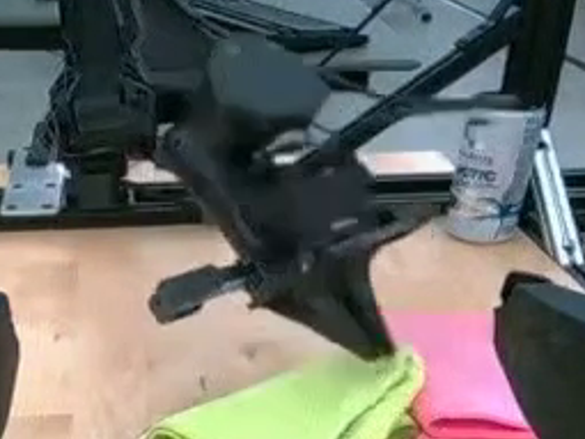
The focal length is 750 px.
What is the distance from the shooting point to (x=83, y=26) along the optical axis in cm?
54.5

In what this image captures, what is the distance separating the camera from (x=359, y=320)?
0.460 meters

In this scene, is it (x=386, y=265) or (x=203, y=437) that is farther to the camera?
(x=386, y=265)

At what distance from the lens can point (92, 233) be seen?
0.655m

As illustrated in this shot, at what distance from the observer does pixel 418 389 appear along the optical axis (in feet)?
1.586

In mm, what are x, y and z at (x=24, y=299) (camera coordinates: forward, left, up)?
(558, 210, -63)

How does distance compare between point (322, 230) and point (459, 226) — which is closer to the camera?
point (322, 230)

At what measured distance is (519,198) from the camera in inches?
26.46

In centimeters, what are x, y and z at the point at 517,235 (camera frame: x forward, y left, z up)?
(70.3, -19.4, -1.3)

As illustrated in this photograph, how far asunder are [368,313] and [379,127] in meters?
0.352

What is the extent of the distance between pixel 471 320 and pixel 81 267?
12.18 inches

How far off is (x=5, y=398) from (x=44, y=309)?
48.1cm

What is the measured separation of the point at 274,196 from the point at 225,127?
0.166 ft

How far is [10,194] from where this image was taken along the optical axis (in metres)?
0.667

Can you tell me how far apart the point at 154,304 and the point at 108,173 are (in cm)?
27.5

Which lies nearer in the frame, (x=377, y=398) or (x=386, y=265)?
(x=377, y=398)

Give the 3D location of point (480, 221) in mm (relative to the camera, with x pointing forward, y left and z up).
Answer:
(675, -157, -1)

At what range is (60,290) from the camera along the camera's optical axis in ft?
1.892

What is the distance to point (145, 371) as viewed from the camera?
0.507 metres

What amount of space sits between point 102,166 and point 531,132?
1.228 ft

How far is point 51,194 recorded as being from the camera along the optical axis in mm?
674
